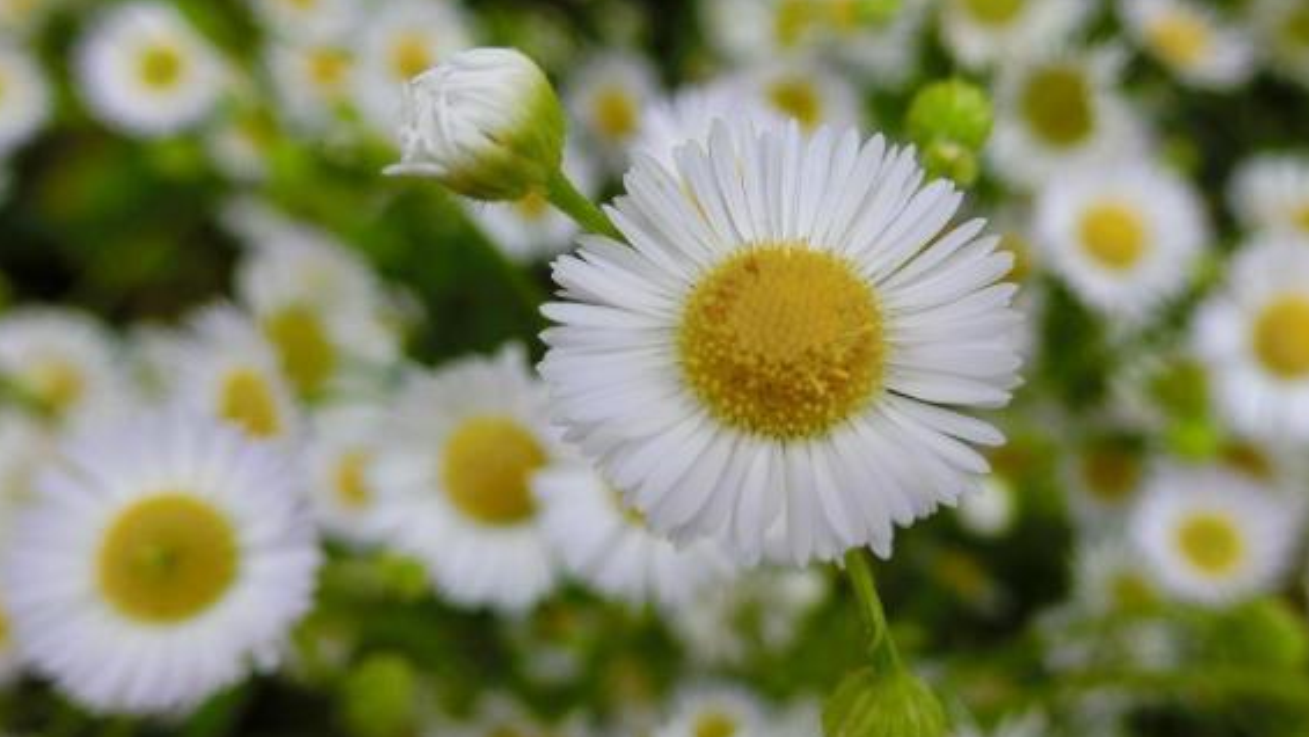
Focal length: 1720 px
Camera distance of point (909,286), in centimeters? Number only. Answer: 6.4
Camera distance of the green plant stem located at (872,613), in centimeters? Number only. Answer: 6.1
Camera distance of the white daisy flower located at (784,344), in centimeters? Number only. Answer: 6.3
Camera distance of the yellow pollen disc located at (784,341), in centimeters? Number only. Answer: 6.3
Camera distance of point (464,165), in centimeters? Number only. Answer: 6.0
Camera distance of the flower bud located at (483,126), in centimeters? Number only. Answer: 6.0
